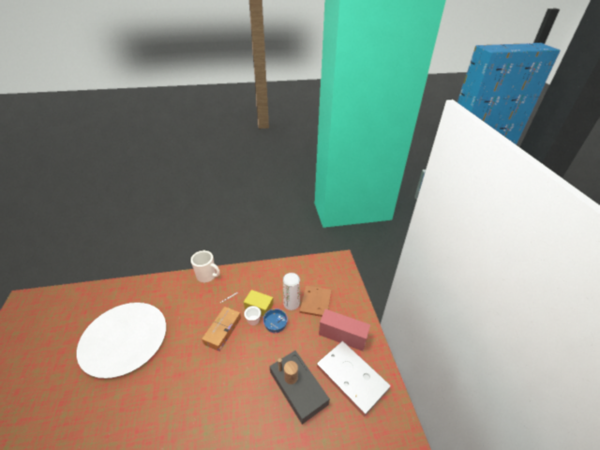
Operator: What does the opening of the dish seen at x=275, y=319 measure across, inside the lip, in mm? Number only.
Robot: 74
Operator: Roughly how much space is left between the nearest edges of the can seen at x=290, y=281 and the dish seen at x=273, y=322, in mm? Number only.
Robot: 25
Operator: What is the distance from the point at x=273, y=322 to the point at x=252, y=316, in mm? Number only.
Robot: 74
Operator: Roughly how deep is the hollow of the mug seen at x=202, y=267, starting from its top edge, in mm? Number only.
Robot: 86
